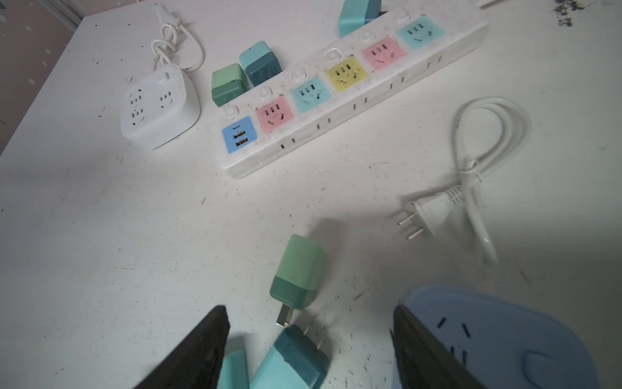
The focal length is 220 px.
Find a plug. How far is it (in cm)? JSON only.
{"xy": [431, 208], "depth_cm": 17.4}
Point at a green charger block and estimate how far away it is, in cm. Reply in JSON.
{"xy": [230, 84], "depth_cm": 26.6}
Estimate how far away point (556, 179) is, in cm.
17.7
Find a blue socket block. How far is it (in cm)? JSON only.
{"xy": [309, 95], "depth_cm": 22.7}
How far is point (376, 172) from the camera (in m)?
0.21
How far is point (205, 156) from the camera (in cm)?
27.1
